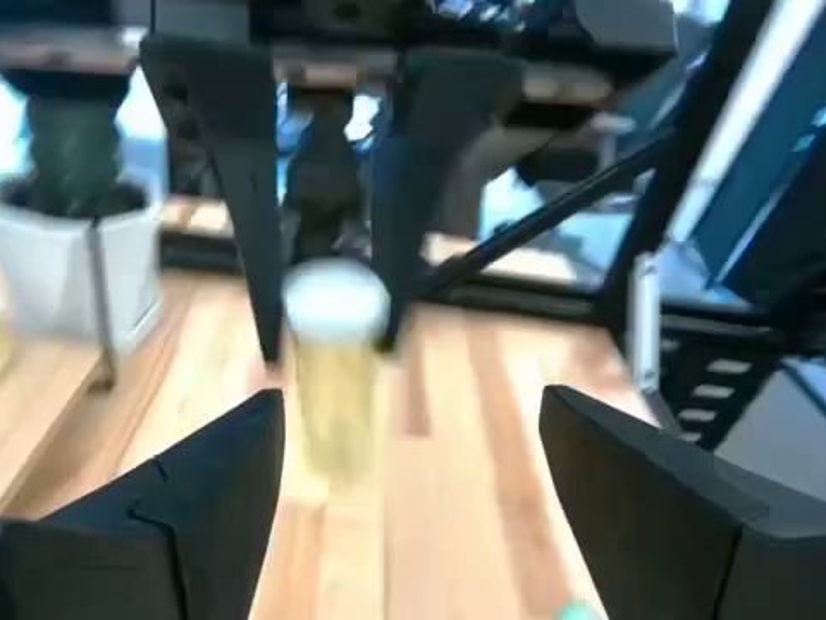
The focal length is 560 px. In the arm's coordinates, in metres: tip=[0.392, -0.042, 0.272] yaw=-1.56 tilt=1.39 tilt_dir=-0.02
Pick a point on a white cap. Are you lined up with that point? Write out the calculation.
White cap: at (334, 302)
Going straight down, the gripper lands: below the image
Error right in the image ≈ -0.017 m
Error up in the image ≈ 0.030 m
Image right, in the arm's axes = (cos(yaw), sin(yaw)) = (cos(-1.56), sin(-1.56)) = (0.011, -1.000)
Image up, in the arm's axes = (-sin(yaw), cos(yaw)) = (1.000, 0.011)
Move = error right × image right + error up × image up = -0.017 × (0.011, -1.000) + 0.030 × (1.000, 0.011) = (0.030, 0.017) m
New position = tip + move = (0.392, -0.042) + (0.030, 0.017) = (0.422, -0.025) m
Distance to move = √(0.030² + 0.017²) = 0.034 m
Lined up (within 0.02 m)? 0.034 ≥ 0.02, so no
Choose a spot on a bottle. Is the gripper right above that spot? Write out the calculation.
Bottle: at (339, 393)
Going straight down, the gripper lands: below the image
Error right in the image ≈ -0.013 m
Error up in the image ≈ 0.023 m
Image right, in the arm's axes = (cos(yaw), sin(yaw)) = (cos(-1.56), sin(-1.56)) = (0.011, -1.000)
Image up, in the arm's axes = (-sin(yaw), cos(yaw)) = (1.000, 0.011)
Move = error right × image right + error up × image up = -0.013 × (0.011, -1.000) + 0.023 × (1.000, 0.011) = (0.023, 0.013) m
New position = tip + move = (0.392, -0.042) + (0.023, 0.013) = (0.415, -0.029) m
Distance to move = √(0.023² + 0.013²) = 0.026 m
Lined up (within 0.02 m)? 0.026 ≥ 0.02, so no
